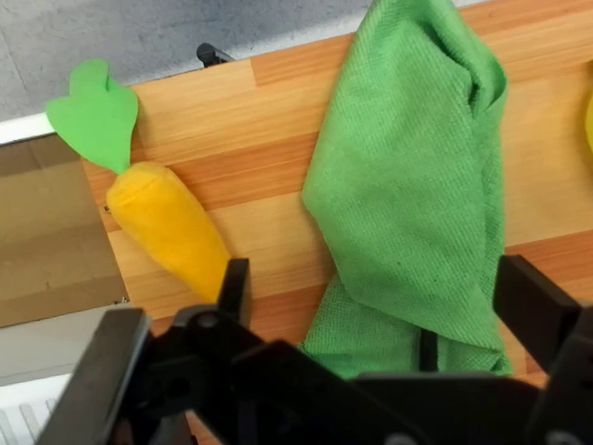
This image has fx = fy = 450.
### distance from the surface at 274,72 to the orange carrot seen at 170,222?
4.1 inches

### How much farther off is the surface at 355,331 than the surface at 147,209?
1.6 inches

### Which is closer: the surface at 450,60, the surface at 236,347?
the surface at 236,347

### Find the depth of the orange carrot seen at 170,222.
9.6 inches

### distance from camera to the surface at 338,94?
9.8 inches

### So how far away from us is the surface at 583,165 in this picture?
10.1 inches

### how far away is the surface at 147,209 from the surface at 583,165
9.6 inches

### Find out if the surface at 274,72 is farther than 20 inches from the camera
Return a boolean.
false

